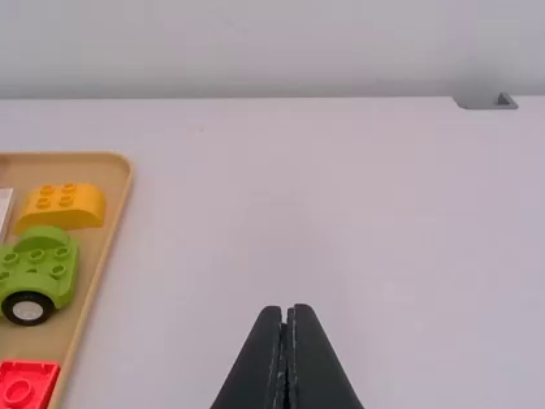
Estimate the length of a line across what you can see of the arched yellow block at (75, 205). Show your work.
True size: about 6.0 cm
Edge pixels: (21, 209), (105, 203)
Size in the image = sqrt((105 - 21)^2 + (209 - 203)^2) = 84 px
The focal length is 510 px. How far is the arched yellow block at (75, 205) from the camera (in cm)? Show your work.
Distance = focal length * true size / size in the image = 510 * 6.0 / 84 = 36.4 cm
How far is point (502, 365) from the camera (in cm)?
29.4
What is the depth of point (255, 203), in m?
0.411
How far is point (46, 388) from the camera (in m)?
0.262
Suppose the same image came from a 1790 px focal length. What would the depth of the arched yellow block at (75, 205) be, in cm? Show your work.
Distance = focal length * true size / size in the image = 1790 * 6.0 / 84 = 127.9 cm
